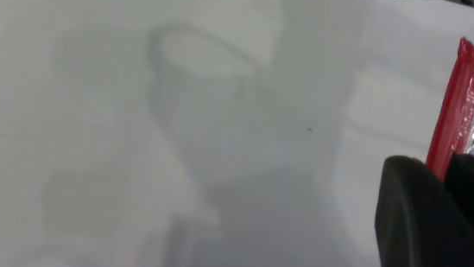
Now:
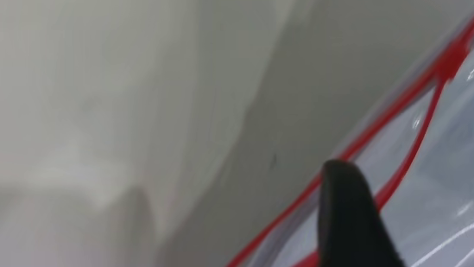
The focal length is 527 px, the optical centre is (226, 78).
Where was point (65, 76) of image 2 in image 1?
out of view
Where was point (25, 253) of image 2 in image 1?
out of view
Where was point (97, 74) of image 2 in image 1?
out of view
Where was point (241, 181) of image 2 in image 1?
out of view
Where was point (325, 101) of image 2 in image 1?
out of view
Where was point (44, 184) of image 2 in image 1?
out of view
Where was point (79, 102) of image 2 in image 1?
out of view
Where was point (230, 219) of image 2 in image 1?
out of view
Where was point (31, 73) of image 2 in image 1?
out of view
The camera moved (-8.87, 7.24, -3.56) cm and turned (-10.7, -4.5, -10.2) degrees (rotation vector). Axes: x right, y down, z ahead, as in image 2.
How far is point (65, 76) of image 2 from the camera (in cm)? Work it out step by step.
Same point in image 1: out of view, so can't triangulate
Depth ≈ 21.2 cm
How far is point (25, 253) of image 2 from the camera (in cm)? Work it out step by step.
Same point in image 1: out of view, so can't triangulate
Depth ≈ 19.8 cm
